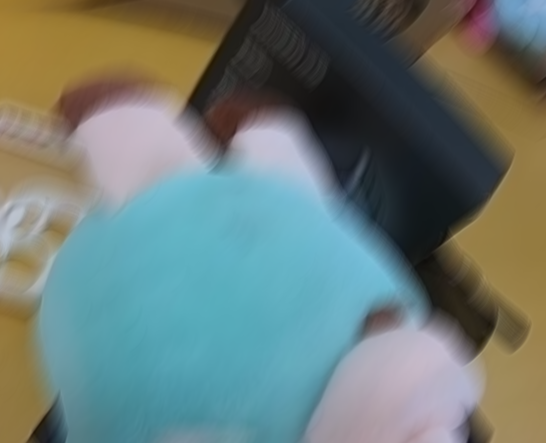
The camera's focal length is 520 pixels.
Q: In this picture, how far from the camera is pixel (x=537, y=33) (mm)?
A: About 572 millimetres.
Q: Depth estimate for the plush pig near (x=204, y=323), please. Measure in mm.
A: About 85 millimetres.
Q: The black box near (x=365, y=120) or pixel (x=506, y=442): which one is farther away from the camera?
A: Pixel (x=506, y=442).
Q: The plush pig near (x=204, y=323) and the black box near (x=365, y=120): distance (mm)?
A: About 97 millimetres.
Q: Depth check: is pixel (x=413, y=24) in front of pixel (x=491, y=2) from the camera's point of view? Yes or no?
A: Yes.
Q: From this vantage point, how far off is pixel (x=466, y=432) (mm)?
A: About 93 millimetres.
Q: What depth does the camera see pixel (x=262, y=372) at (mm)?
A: About 83 millimetres.
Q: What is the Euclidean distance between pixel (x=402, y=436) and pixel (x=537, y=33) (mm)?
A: About 647 millimetres.
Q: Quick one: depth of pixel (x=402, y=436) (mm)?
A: About 79 millimetres.
